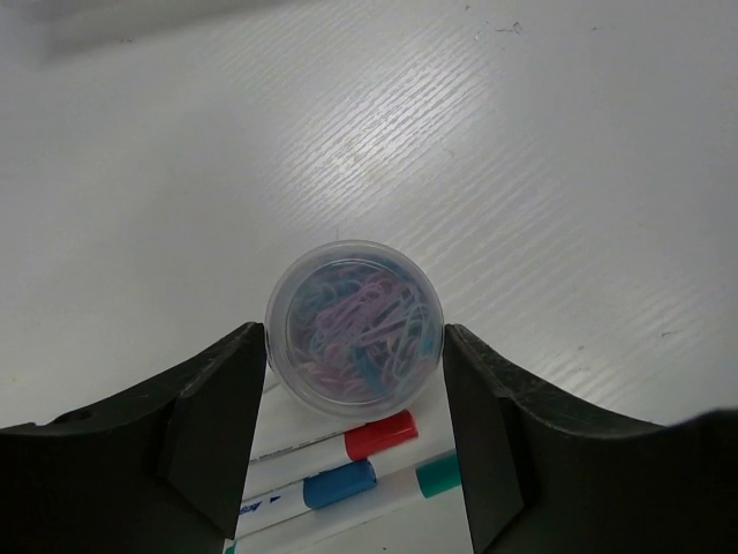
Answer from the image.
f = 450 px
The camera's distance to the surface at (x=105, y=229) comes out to 20.6 centimeters.
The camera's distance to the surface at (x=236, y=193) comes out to 20.2 centimeters.
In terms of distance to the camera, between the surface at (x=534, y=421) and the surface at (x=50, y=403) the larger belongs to the surface at (x=50, y=403).
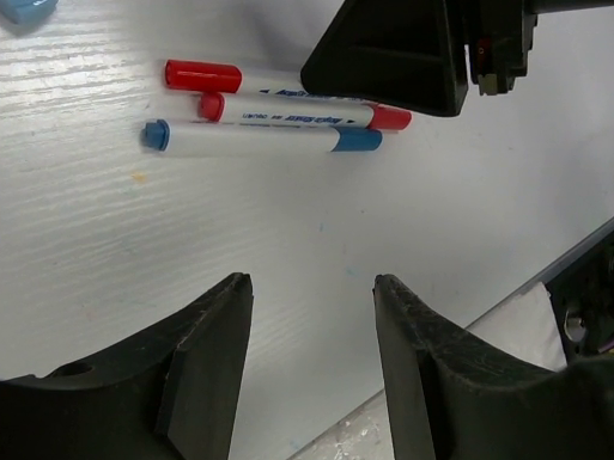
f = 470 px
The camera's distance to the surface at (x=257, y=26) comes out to 22.7 centimeters.
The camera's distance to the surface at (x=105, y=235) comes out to 18.2 centimeters.
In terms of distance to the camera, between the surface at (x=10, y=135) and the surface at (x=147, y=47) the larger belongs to the surface at (x=147, y=47).
